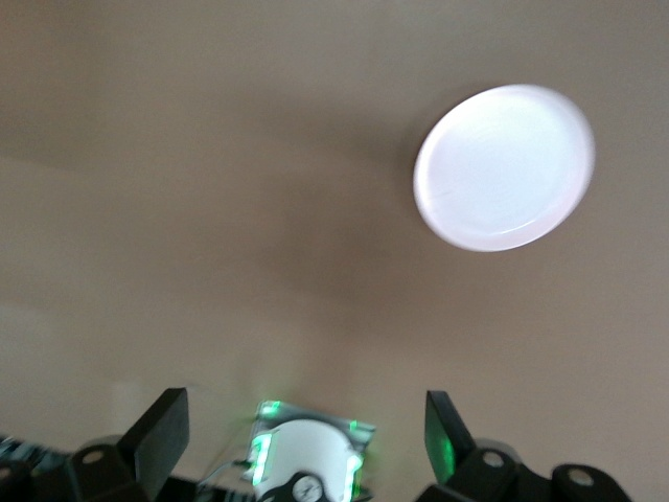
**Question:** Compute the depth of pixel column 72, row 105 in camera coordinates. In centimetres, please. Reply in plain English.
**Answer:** Pixel column 72, row 105 appears at a camera distance of 46.2 centimeters.

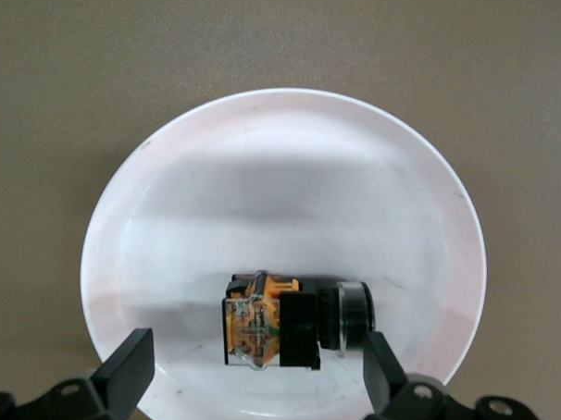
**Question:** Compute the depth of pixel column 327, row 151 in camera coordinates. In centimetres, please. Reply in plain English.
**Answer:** Pixel column 327, row 151 appears at a camera distance of 16.5 centimeters.

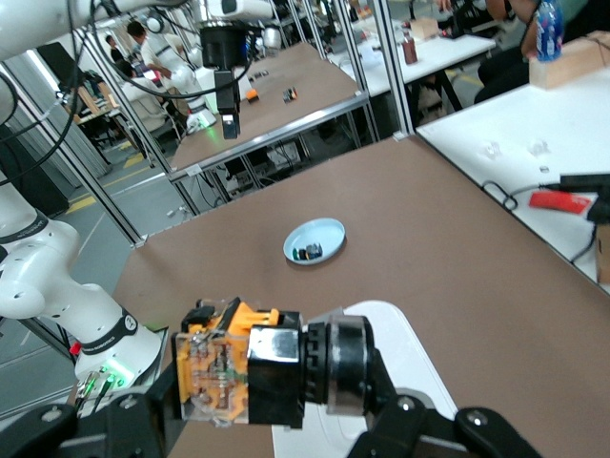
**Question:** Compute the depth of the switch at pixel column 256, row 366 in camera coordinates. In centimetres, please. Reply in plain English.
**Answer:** The switch at pixel column 256, row 366 appears at a camera distance of 12.0 centimeters.

